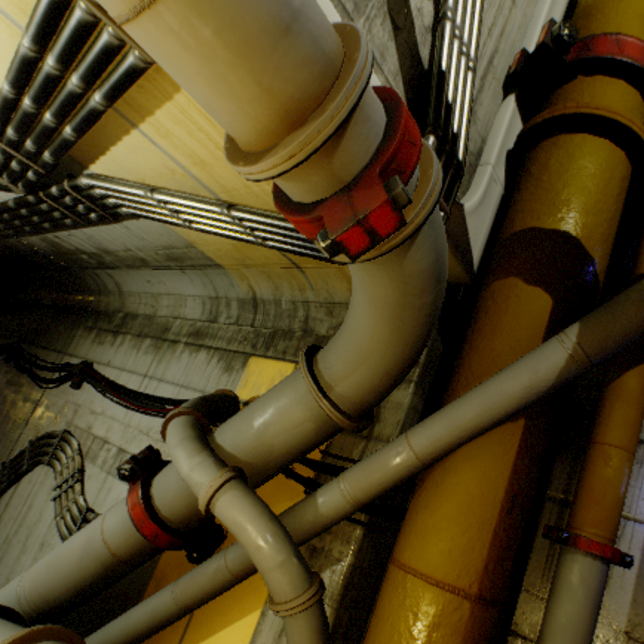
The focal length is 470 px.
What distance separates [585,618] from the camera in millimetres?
2034

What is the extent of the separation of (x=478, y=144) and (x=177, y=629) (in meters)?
4.28

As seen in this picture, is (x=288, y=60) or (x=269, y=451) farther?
(x=269, y=451)

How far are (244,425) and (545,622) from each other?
204cm

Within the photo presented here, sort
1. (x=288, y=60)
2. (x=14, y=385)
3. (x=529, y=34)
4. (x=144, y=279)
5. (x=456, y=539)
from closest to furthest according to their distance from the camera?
(x=288, y=60), (x=456, y=539), (x=529, y=34), (x=144, y=279), (x=14, y=385)

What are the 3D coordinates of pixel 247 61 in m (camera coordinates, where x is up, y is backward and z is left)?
(0.74, -1.51, 0.20)

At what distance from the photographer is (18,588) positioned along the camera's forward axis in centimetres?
378

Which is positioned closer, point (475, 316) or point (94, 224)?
point (475, 316)

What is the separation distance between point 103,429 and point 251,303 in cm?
245

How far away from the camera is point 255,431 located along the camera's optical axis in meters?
2.98

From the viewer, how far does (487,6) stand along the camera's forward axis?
3.45 m

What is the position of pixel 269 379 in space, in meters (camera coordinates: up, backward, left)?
(-0.53, -4.29, 0.45)

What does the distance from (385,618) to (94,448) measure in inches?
172

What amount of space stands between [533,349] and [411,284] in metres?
0.82

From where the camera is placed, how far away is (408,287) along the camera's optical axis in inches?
88.6

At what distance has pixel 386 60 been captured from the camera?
2.73 m

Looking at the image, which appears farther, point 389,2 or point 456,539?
point 389,2

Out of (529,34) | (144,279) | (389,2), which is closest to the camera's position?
(389,2)

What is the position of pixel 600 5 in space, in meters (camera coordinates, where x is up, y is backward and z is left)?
(2.29, -3.55, -2.05)

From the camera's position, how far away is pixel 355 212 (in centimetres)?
172

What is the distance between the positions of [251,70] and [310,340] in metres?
2.81

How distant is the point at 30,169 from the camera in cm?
417

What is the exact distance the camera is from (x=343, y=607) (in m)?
2.89
